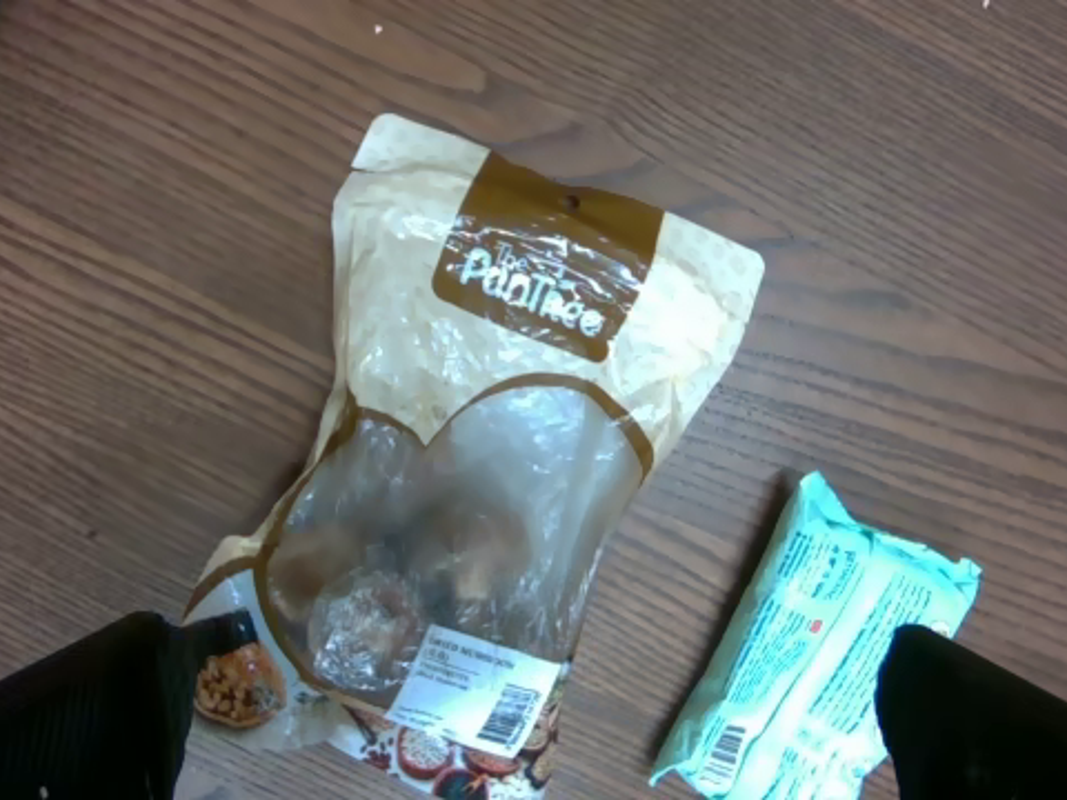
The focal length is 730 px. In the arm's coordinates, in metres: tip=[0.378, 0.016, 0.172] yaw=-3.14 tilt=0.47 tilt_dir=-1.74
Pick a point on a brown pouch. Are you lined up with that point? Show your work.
Brown pouch: pixel (481, 423)
Where the gripper would land: (487, 505)
Gap right in the image ~ -0.002 m
Gap up in the image ~ 0.027 m
Image right, in the arm's axes = (cos(yaw), sin(yaw)) = (cos(-3.14), sin(-3.14)) = (-1.000, -0.002)
Image up, in the arm's axes = (-sin(yaw), cos(yaw)) = (0.002, -1.000)
Move = gap right * image right + gap up * image up = -0.002 * (-1.000, -0.002) + 0.027 * (0.002, -1.000) = (0.002, -0.027) m
Goal = tip + move = (0.378, 0.016) + (0.002, -0.027) = (0.380, -0.011) m
Distance to move = sqrt(0.002**2 + (-0.027)**2) = 0.027 m
Lined up (within 0.02 m)? 0.027 >= 0.02, so no
